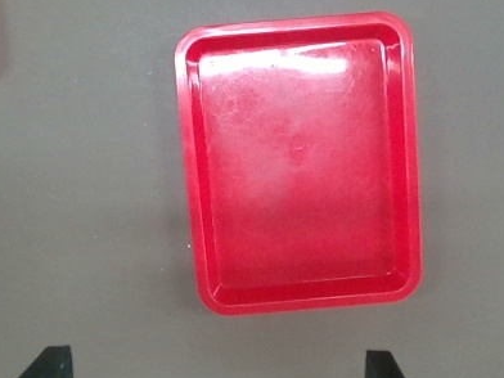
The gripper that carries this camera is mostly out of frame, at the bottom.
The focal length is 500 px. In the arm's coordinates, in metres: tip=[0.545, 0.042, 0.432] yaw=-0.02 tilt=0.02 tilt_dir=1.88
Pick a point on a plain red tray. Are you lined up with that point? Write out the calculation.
Plain red tray: at (297, 107)
Going straight down, the gripper lands at: (246, 194)
Offset right in the picture ≈ 0.061 m
Offset up in the picture ≈ 0.102 m
Picture right, in the arm's axes = (cos(yaw), sin(yaw)) = (cos(-0.02), sin(-0.02)) = (1.000, -0.020)
Picture up, in the arm's axes = (-sin(yaw), cos(yaw)) = (0.020, 1.000)
Move = offset right × picture right + offset up × picture up = 0.061 × (1.000, -0.020) + 0.102 × (0.020, 1.000) = (0.063, 0.101) m
Target = tip + move = (0.545, 0.042) + (0.063, 0.101) = (0.608, 0.143) m
Distance to move = √(0.063² + 0.101²) = 0.119 m
Lined up (within 0.02 m)? 0.119 ≥ 0.02, so no
